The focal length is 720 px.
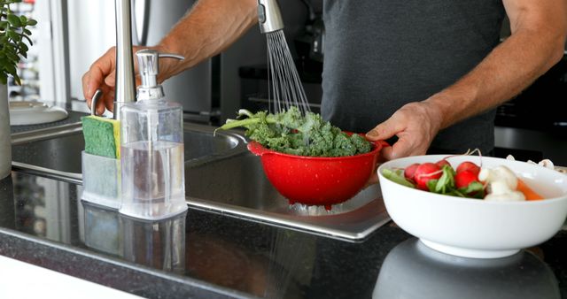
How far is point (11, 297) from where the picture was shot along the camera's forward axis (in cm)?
101

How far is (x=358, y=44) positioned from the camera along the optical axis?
1.69 meters

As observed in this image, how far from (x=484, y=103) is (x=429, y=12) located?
0.34 m

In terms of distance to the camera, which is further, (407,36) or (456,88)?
(407,36)

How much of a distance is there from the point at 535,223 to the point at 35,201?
0.70 m

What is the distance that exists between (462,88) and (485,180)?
0.52 meters

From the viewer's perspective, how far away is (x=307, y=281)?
0.79 metres

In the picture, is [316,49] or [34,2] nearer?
[316,49]

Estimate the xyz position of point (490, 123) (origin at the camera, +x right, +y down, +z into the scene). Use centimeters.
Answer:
(49, -6, 171)

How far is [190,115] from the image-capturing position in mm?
3287

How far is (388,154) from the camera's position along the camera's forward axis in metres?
1.12

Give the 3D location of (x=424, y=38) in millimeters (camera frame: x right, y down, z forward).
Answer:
(318, -250, 1624)

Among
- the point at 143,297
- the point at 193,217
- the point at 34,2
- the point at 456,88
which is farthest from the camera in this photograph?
the point at 34,2

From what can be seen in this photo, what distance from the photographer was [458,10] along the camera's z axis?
1.59 meters

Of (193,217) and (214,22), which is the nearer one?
(193,217)

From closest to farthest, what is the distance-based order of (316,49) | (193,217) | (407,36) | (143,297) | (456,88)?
(143,297), (193,217), (456,88), (407,36), (316,49)

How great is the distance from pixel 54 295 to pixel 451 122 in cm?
73

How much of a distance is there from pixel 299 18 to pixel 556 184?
248 centimetres

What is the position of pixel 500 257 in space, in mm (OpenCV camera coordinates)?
(261, 131, 869)

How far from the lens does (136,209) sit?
992 millimetres

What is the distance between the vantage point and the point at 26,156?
1459mm

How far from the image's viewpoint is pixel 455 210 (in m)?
0.79

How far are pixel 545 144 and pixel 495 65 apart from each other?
1.30m
